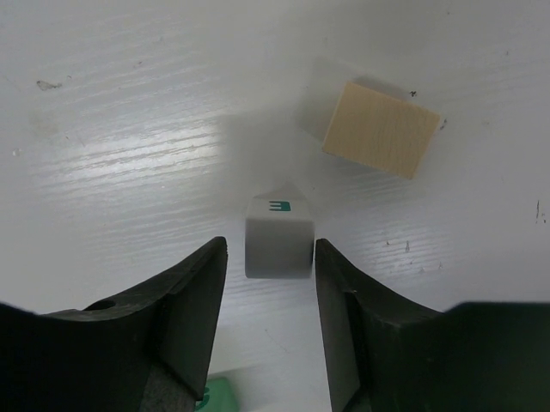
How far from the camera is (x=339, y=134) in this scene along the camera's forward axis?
0.140m

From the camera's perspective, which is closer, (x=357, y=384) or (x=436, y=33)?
(x=357, y=384)

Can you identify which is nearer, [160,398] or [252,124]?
[160,398]

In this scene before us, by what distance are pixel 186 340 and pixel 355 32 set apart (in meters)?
0.140

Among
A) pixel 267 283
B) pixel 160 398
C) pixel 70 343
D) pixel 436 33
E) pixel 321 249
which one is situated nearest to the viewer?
pixel 70 343

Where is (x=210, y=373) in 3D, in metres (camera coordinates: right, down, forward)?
(-0.043, 0.101, 0.199)

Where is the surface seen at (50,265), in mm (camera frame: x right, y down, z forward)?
(-123, 33, 176)

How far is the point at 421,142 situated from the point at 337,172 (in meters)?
0.041

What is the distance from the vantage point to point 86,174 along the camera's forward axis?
16.3cm

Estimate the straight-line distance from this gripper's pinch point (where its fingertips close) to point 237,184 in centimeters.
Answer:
3.7

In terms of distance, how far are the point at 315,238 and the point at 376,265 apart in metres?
0.037

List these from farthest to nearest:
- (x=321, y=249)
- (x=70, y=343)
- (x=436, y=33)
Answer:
(x=436, y=33), (x=321, y=249), (x=70, y=343)

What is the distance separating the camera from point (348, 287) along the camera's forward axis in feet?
0.293

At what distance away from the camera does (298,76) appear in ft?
0.502

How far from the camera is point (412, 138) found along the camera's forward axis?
142mm

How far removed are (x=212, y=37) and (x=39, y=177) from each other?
108mm

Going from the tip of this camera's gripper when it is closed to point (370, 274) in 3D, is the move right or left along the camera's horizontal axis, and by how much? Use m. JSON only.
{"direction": "right", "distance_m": 0.054}

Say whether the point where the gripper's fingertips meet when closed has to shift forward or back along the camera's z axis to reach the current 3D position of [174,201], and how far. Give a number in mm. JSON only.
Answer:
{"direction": "forward", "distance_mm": 19}

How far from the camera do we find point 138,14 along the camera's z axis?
0.473ft

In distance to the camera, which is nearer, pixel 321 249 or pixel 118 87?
pixel 321 249

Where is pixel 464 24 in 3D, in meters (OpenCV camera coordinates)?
(0.081, -0.080, 0.149)

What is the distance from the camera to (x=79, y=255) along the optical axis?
175 mm

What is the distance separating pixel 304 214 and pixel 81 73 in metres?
0.119

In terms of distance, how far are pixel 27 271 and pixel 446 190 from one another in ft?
0.730

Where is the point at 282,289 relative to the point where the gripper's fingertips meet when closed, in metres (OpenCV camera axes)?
(0.006, 0.028, 0.035)

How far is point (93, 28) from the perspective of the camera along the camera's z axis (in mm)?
145

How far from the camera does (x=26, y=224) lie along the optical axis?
0.170 metres
